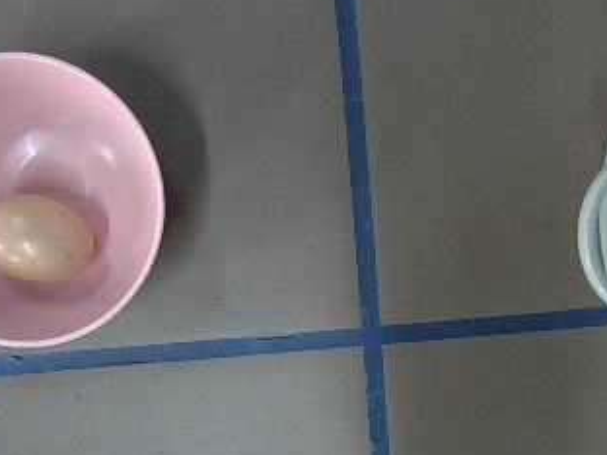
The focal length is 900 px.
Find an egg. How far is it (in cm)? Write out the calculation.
Pixel: (32, 236)
Edges: (25, 278), (41, 196)
Size in pixels = sqrt((41 - 25)^2 + (278 - 196)^2) = 84 px
Actual size ≈ 4.1 cm
Depth = focal length * actual size / size in pixels = 900 * 4.1 / 84 = 43.9 cm
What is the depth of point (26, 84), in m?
0.425
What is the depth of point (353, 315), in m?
0.473
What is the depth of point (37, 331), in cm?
43.2
